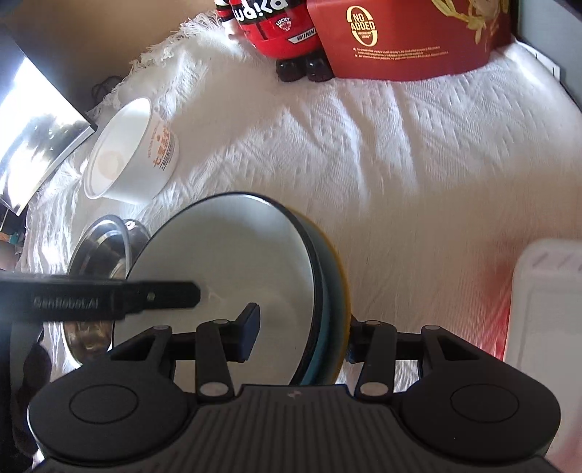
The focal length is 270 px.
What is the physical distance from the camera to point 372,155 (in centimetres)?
21.7

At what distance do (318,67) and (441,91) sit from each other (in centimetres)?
14.2

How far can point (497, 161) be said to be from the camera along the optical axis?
6.65 inches

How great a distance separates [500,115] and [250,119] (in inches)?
10.85

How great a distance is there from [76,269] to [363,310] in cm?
33.9

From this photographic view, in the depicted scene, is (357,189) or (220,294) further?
(357,189)

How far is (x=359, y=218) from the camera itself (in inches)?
7.94

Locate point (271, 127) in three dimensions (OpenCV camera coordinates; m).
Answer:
(-0.025, -0.130, 0.277)

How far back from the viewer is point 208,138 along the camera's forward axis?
1.021ft

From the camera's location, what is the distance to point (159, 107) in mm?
348

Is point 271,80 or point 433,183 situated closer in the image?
point 433,183

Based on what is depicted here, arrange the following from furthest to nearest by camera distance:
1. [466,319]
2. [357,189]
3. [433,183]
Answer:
[357,189]
[433,183]
[466,319]

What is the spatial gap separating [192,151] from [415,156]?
0.863 ft

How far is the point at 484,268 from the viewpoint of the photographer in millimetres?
152

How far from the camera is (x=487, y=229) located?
159mm

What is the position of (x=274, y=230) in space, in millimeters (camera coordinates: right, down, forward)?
(-10, -8, 139)

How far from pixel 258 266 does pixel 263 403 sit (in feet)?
0.352

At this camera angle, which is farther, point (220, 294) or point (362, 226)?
point (362, 226)

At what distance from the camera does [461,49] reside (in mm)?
183

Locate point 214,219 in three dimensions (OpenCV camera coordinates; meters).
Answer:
(-0.047, -0.015, 0.152)

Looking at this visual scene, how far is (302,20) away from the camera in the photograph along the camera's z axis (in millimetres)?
199

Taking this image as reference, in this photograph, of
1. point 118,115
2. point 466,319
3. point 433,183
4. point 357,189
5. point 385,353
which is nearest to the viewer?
point 385,353

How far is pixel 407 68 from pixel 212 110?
24.8 cm
